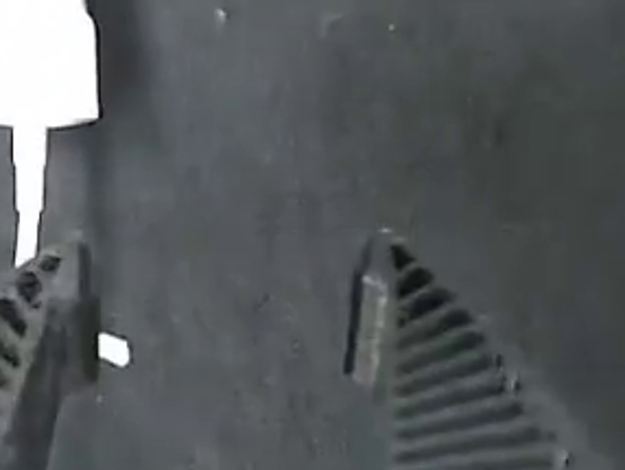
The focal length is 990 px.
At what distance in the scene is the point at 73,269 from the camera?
0.409 feet

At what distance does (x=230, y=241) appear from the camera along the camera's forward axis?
6.86 inches

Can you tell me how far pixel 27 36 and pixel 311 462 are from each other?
0.285 feet

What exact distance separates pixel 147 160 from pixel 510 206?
6.2cm

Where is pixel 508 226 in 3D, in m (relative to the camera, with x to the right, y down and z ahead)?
(0.032, -0.002, 0.169)

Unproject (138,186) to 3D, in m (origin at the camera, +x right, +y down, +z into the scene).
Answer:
(-0.031, -0.008, 0.176)

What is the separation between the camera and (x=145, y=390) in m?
0.176

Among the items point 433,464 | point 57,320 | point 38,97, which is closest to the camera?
point 433,464

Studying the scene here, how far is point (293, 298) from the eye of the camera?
0.173 meters

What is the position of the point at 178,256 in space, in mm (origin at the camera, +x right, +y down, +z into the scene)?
(-24, 4, 175)

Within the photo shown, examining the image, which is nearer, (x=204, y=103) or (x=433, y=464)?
(x=433, y=464)

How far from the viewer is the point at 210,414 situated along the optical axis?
0.572 ft

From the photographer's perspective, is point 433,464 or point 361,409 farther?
point 361,409

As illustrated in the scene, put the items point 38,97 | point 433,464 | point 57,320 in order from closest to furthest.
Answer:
1. point 433,464
2. point 57,320
3. point 38,97

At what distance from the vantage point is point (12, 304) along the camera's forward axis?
0.383 feet

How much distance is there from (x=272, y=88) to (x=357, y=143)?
1.8 centimetres

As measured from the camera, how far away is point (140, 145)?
176mm

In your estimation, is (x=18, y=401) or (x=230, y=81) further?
(x=230, y=81)

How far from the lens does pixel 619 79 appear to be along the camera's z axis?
0.167 m

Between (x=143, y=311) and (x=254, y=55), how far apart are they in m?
0.050

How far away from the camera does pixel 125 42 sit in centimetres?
17.7

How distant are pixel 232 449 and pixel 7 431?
8.0 cm

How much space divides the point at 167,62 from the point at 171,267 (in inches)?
1.46
